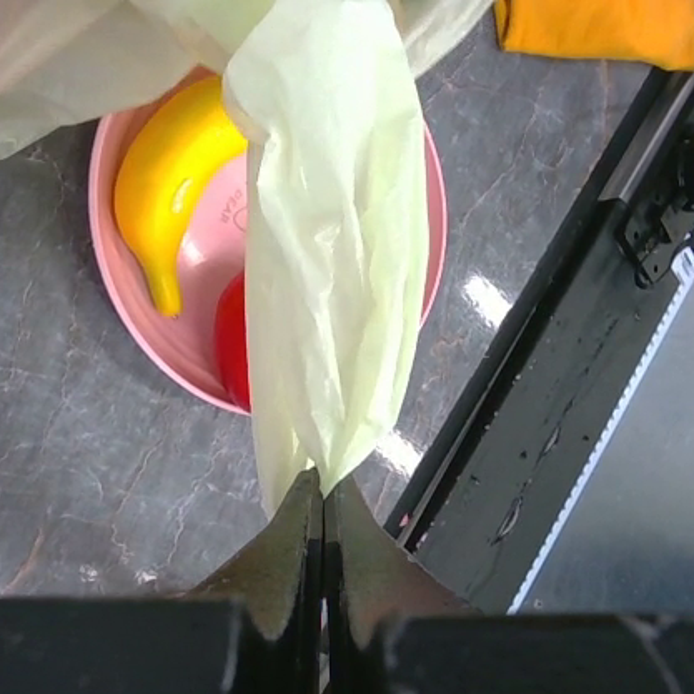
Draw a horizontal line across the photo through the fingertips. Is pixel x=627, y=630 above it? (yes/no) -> No.
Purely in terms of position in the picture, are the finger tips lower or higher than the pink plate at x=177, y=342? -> The finger tips are lower in the picture.
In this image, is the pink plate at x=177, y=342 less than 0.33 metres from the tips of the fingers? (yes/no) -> Yes.
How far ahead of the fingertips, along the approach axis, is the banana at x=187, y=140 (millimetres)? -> Around 180 millimetres to go.
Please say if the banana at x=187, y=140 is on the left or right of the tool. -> Left, no doubt.
